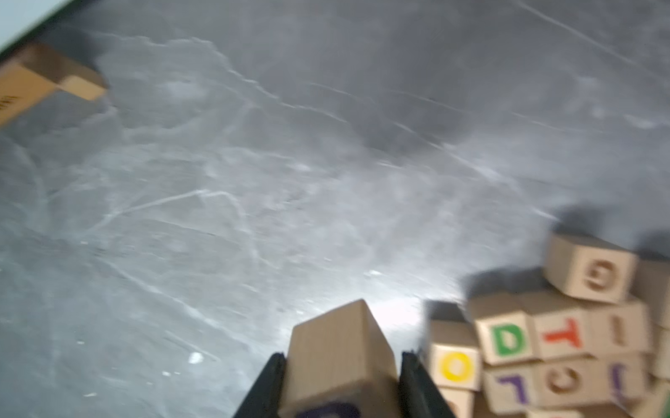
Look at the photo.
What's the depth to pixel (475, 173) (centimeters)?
Estimated at 19.2 centimeters.
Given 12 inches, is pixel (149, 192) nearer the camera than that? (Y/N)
Y
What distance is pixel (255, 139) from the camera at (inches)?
8.3 inches or so.
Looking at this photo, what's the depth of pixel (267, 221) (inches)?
Roughly 8.6 inches.
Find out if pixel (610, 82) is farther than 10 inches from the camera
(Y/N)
N
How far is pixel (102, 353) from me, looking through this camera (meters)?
Approximately 0.265 meters.
